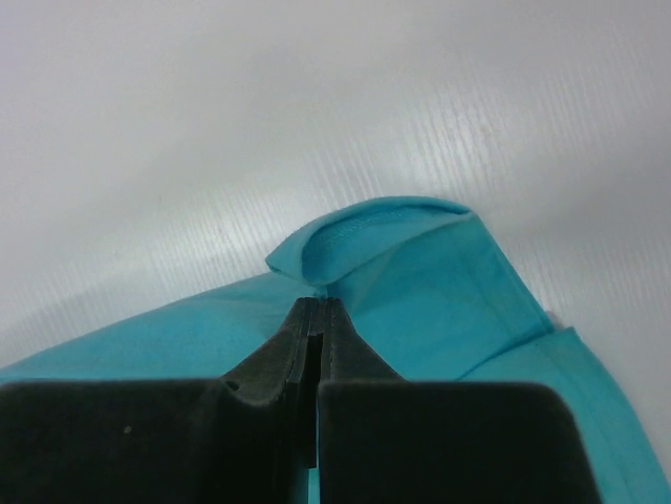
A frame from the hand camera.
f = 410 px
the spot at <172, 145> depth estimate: 24.0 cm
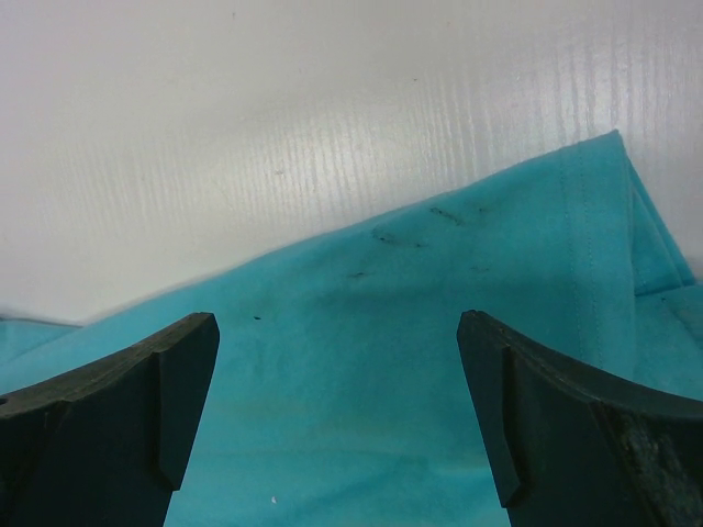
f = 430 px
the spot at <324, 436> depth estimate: 21.6 cm
